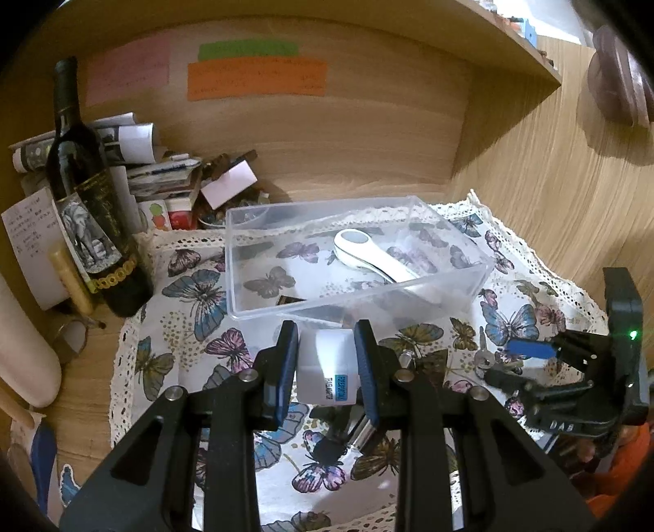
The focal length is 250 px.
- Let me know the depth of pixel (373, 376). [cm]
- Roughly 8 cm.
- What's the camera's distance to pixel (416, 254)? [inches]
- About 14 in from the camera.
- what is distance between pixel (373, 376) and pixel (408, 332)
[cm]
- It's about 18 cm.
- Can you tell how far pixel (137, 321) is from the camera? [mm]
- Maybe 211 mm.
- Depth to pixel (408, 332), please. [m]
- Looks like 0.24 m.
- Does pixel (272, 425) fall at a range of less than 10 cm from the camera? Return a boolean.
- true
